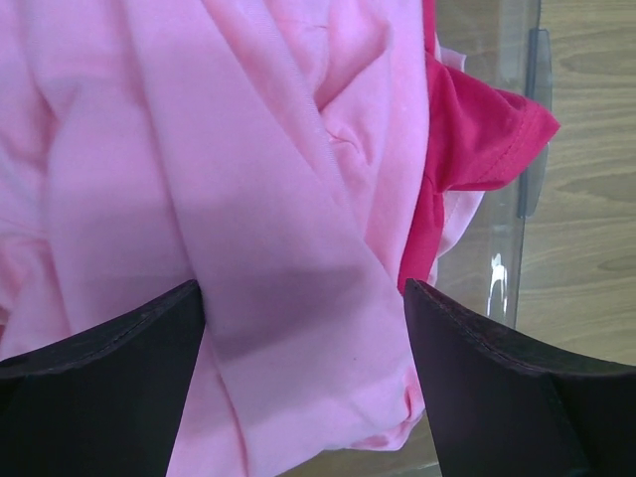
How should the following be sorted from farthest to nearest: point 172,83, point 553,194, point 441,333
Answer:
point 553,194 > point 172,83 > point 441,333

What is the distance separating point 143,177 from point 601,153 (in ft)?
1.120

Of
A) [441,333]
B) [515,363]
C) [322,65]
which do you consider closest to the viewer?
[515,363]

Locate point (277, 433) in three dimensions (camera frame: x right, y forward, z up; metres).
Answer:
(-0.020, 0.176, -0.086)

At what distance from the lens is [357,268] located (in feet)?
0.536

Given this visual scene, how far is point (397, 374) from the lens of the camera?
192 millimetres

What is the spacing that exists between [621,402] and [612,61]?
345 mm

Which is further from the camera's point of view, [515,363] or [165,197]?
[165,197]

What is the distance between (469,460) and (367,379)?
3.66 inches

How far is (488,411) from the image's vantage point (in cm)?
7.8

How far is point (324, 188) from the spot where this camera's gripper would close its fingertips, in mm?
39

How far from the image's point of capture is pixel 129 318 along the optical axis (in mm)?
103

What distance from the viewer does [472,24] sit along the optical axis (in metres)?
0.262

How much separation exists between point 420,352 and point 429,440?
16.0cm

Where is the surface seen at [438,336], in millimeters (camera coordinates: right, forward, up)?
(33, 109, -26)

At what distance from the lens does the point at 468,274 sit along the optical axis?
1.018 feet

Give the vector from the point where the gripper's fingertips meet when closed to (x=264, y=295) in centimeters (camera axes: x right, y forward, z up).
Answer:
(-1.6, 0.1, -0.4)

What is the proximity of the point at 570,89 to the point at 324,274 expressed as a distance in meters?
0.264

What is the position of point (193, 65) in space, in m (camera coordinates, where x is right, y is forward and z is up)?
(-0.043, 0.129, 0.060)

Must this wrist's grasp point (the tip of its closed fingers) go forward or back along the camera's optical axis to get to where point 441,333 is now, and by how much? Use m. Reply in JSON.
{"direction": "back", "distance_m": 0.043}

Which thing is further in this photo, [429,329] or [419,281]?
[419,281]

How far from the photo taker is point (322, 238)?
154mm

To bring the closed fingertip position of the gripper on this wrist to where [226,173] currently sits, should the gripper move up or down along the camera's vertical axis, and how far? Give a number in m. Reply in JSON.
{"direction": "up", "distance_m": 0.041}

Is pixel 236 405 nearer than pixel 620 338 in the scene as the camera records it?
Yes

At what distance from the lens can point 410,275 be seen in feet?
0.699

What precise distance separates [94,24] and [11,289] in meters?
0.106

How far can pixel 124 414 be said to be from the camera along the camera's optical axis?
88 mm
